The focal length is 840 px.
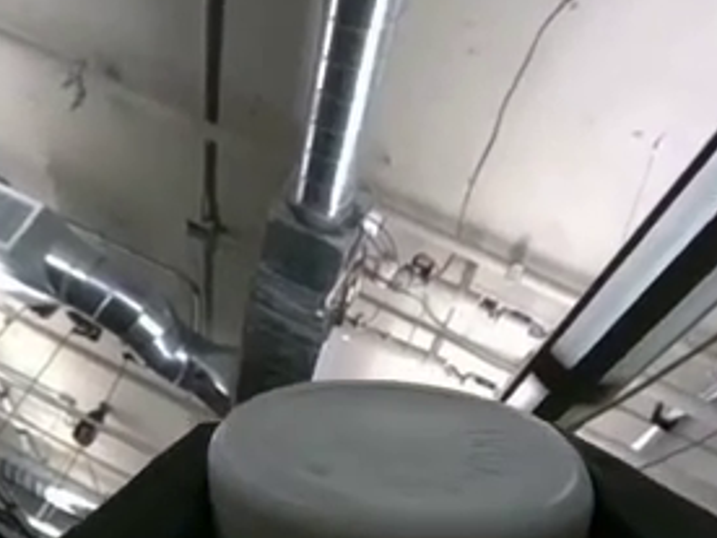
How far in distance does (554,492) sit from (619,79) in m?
2.169

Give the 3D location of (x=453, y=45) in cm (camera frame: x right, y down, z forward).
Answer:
(23.8, -56.9, 220.7)

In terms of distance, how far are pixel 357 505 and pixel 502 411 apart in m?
0.027

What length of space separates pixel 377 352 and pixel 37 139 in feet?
5.162

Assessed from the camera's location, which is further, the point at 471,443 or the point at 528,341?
the point at 528,341

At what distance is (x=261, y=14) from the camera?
7.885ft

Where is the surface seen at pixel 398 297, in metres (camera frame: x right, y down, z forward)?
(0.135, 0.102, 2.944)

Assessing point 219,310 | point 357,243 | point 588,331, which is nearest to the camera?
point 588,331

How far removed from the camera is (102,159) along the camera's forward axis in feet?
10.507

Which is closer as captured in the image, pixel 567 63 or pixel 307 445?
pixel 307 445

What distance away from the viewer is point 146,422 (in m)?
4.685

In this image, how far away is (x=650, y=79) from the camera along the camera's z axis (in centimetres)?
207.4

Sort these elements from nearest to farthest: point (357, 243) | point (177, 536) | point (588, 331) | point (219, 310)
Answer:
1. point (177, 536)
2. point (588, 331)
3. point (357, 243)
4. point (219, 310)

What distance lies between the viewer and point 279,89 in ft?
8.509

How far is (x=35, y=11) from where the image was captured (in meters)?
2.737

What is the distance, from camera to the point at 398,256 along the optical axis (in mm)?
2833

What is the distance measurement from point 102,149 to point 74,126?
0.133 metres

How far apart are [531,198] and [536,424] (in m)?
2.465

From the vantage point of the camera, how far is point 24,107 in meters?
3.148

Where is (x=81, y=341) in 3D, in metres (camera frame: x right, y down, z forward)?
(-1.432, 0.376, 4.248)

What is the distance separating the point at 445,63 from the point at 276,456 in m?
2.259

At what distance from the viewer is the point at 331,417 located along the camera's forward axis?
9.0 cm

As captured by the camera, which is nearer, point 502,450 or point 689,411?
point 502,450
